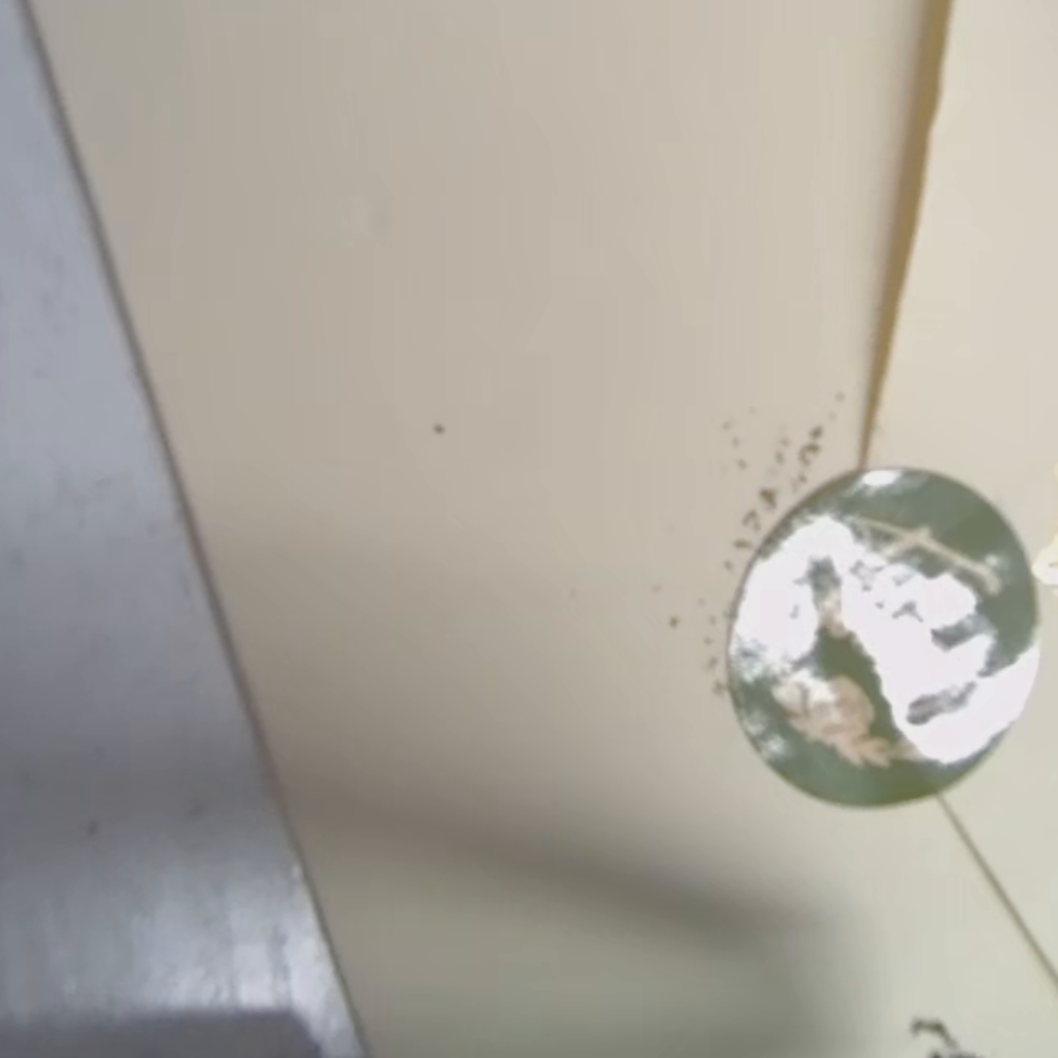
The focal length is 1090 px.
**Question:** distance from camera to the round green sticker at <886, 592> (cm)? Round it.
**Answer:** 10 cm

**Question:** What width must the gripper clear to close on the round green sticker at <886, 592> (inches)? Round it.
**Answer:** 1 in

